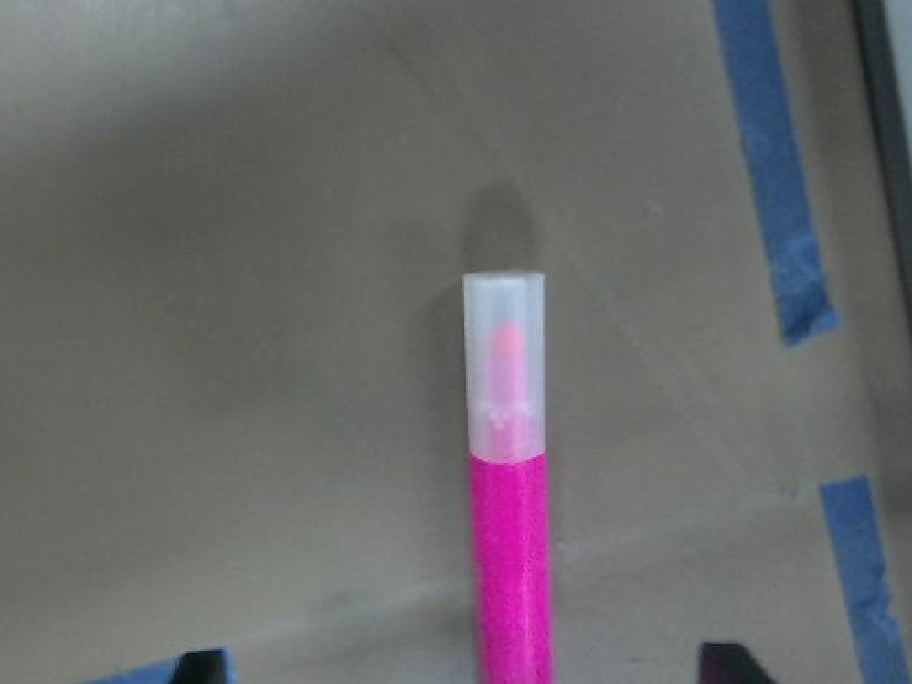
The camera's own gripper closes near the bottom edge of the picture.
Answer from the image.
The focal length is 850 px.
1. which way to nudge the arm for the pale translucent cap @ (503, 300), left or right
Right
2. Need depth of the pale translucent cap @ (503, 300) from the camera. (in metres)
0.181 m
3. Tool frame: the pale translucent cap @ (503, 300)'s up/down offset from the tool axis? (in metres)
0.069 m up
